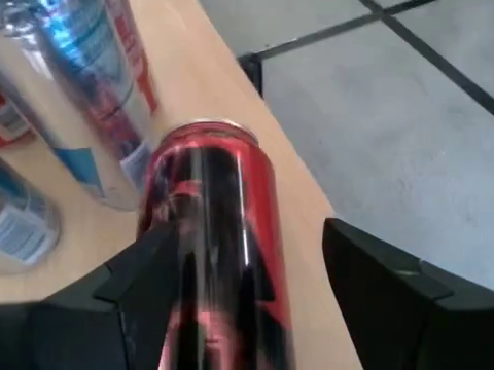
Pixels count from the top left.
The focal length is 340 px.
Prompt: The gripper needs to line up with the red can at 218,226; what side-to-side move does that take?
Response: From here, 1.1cm to the left.

